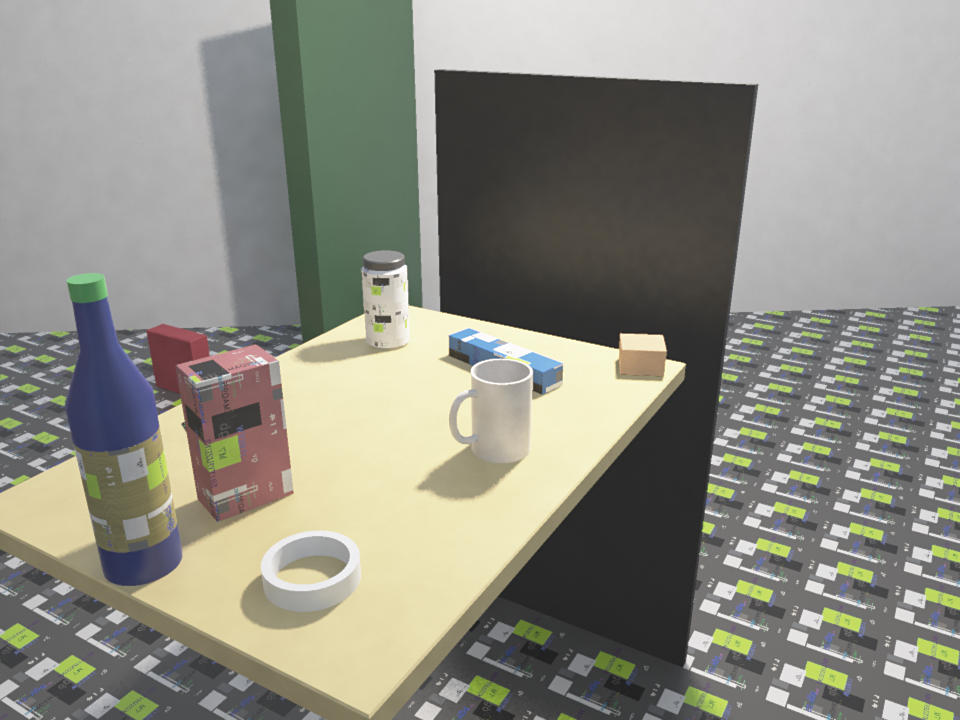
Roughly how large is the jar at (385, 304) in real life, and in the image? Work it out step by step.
True size ≈ 15.8 cm
Edge pixels: (383, 251), (388, 349)
Size in pixels = √((388 - 383)² + (349 - 251)²) = 98 px
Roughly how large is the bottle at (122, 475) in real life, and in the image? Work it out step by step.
True size ≈ 30.6 cm
Edge pixels: (86, 274), (142, 584)
Size in pixels = √((142 - 86)² + (584 - 274)²) = 315 px
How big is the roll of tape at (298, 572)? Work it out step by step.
True size ≈ 9.1 cm
Edge pixels: (262, 578), (359, 564)
Size in pixels = √((359 - 262)² + (578 - 564)²) = 98 px
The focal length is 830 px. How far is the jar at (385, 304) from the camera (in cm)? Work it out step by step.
Depth = focal length · true size / size in pixels = 830 · 15.8 / 98 = 133.8 cm
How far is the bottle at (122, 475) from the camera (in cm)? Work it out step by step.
Depth = focal length · true size / size in pixels = 830 · 30.6 / 315 = 80.6 cm
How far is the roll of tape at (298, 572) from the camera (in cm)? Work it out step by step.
Depth = focal length · true size / size in pixels = 830 · 9.1 / 98 = 77.1 cm
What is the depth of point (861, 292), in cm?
368.6
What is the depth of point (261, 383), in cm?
88.4
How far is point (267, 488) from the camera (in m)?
0.931
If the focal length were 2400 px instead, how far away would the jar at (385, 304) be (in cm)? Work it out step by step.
Depth = focal length · true size / size in pixels = 2400 · 15.8 / 98 = 386.9 cm
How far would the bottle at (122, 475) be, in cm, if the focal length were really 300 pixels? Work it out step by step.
Depth = focal length · true size / size in pixels = 300 · 30.6 / 315 = 29.1 cm
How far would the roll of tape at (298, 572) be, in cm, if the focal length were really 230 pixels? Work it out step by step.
Depth = focal length · true size / size in pixels = 230 · 9.1 / 98 = 21.4 cm
